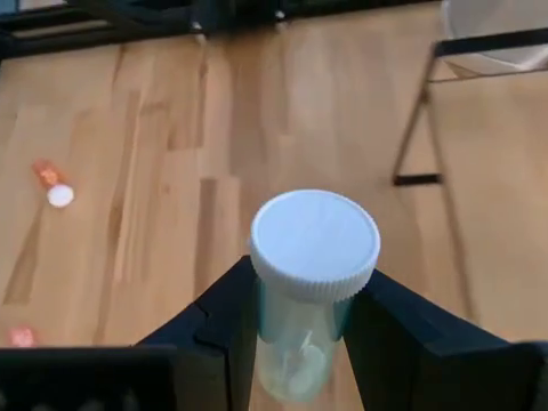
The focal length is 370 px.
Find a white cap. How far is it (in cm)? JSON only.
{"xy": [316, 238], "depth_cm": 7.8}
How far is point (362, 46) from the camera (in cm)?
44.4
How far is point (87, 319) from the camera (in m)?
0.370
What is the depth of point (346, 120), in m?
0.409
